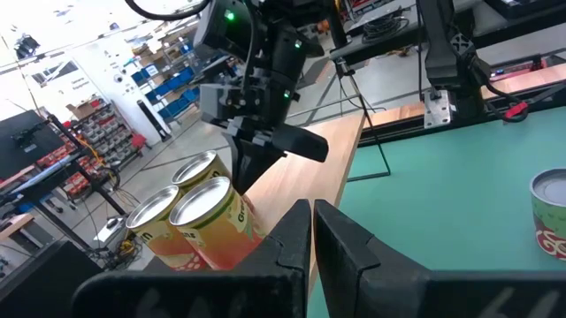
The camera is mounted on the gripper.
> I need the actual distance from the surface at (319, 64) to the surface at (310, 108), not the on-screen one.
Looks like 1.58 m.
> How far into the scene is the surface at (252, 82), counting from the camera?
Close to 0.32 m.
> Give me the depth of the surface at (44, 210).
Estimated at 2.52 m.
